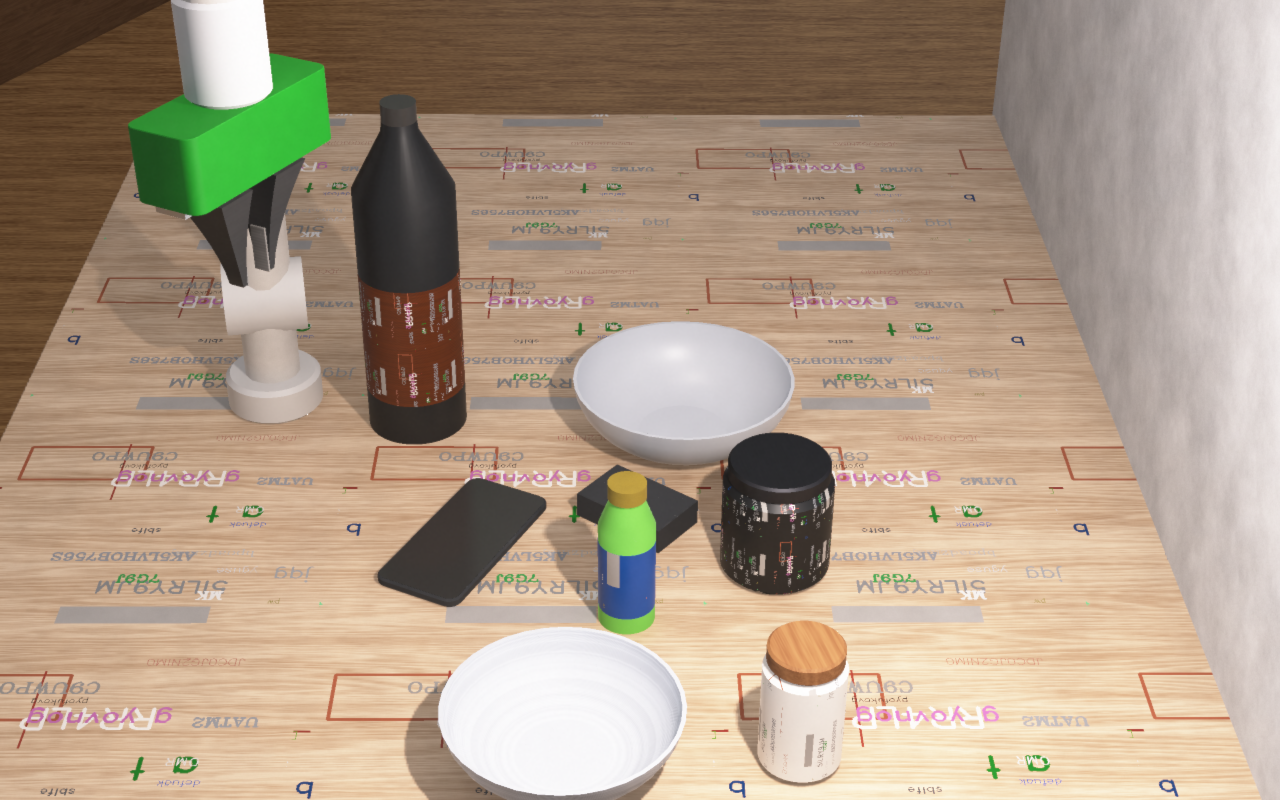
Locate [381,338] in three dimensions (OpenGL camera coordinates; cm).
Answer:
(-22.3, 5.3, -166.6)

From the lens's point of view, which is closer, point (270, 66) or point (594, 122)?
point (270, 66)

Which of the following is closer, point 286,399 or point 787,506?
point 787,506

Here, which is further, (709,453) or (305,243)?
(305,243)

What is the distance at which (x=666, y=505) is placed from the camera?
5.263 ft

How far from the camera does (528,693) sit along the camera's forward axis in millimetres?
1425

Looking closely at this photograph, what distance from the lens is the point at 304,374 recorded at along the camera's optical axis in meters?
1.75

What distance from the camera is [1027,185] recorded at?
2.13 metres

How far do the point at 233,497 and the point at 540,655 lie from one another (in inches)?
14.37

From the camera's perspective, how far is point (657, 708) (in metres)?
1.40

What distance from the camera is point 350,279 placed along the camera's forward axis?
196.9 cm

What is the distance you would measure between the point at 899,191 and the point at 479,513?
74.9 centimetres

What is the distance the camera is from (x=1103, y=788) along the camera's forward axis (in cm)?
136.5

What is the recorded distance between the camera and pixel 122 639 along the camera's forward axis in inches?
58.76

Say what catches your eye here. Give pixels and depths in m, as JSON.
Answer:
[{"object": "bottle", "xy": [626, 556], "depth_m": 1.460}, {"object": "jar", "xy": [777, 513], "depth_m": 1.494}]

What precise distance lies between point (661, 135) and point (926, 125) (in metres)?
0.32

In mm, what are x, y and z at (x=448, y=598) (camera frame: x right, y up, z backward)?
(-151, -157, -1525)

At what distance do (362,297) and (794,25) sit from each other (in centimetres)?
330.7
